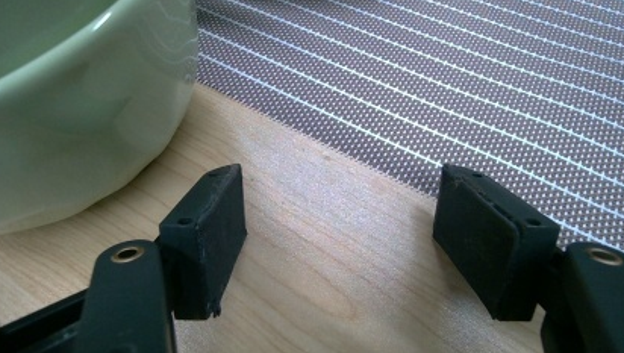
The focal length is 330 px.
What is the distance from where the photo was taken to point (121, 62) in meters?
0.065

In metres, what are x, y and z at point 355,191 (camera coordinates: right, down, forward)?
(0.015, 0.005, 0.114)

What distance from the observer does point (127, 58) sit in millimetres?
66

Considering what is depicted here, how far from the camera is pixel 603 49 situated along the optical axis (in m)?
0.148

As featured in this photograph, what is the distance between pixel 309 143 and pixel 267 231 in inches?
1.46

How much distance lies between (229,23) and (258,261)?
0.116 meters

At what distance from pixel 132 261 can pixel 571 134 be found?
152mm

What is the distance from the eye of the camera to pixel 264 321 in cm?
9.5

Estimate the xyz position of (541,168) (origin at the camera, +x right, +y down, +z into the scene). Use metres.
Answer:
(0.083, -0.003, 0.118)

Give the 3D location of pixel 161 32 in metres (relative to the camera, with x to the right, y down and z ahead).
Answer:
(-0.033, -0.032, 0.072)

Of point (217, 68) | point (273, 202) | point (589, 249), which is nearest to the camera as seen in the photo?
point (589, 249)

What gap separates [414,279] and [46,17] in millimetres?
188

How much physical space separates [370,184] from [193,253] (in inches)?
2.68

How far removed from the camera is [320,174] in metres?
0.117

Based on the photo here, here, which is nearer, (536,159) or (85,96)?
(85,96)

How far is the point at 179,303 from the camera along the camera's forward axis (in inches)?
2.68

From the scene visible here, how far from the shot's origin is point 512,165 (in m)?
0.119

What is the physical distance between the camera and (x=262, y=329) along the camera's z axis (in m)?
0.094

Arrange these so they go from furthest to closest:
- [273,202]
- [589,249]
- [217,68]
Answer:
[217,68]
[273,202]
[589,249]

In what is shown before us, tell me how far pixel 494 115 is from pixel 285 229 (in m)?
0.094

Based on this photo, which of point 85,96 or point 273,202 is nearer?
point 85,96

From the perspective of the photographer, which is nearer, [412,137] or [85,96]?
[85,96]

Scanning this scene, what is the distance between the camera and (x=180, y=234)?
0.064 metres
